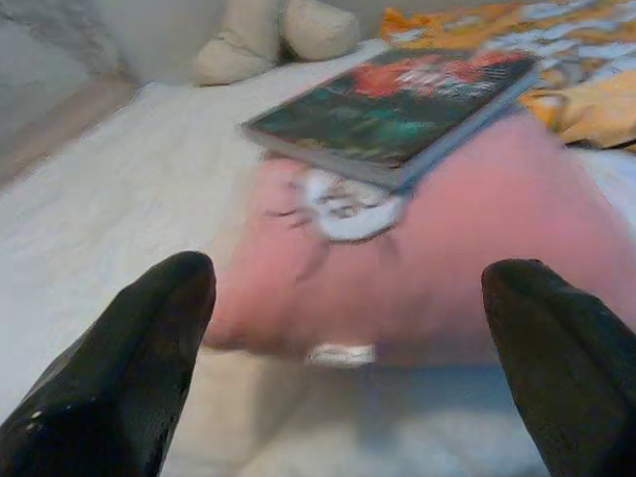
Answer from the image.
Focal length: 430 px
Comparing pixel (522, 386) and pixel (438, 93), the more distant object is pixel (438, 93).
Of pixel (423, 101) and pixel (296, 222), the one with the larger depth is pixel (423, 101).
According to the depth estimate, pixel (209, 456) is 28.2 cm from the camera.
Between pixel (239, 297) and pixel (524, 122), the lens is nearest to pixel (239, 297).
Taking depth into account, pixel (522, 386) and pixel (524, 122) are 28.9 cm apart.
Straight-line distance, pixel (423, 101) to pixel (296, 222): 13.8 cm.
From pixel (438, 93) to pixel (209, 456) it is 30.2 cm.
